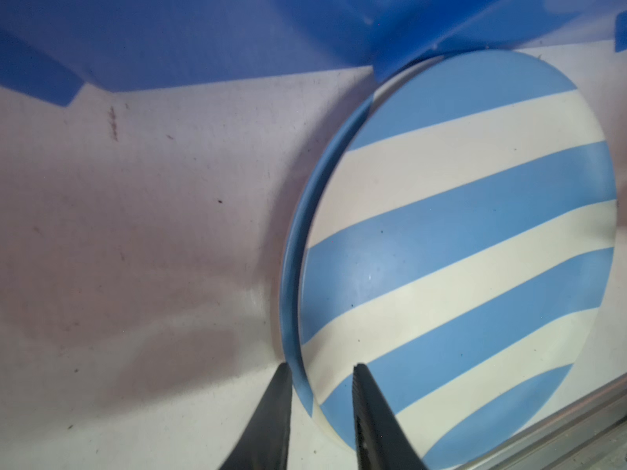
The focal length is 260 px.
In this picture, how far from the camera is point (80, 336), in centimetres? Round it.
Approx. 10 centimetres
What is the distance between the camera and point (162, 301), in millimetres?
Approx. 103 millimetres
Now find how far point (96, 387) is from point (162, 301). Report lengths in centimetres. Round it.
Approx. 4 centimetres
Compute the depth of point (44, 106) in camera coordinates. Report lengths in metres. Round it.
Approx. 0.08 metres
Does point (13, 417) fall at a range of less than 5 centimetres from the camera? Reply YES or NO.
NO
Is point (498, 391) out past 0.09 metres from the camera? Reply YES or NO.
YES
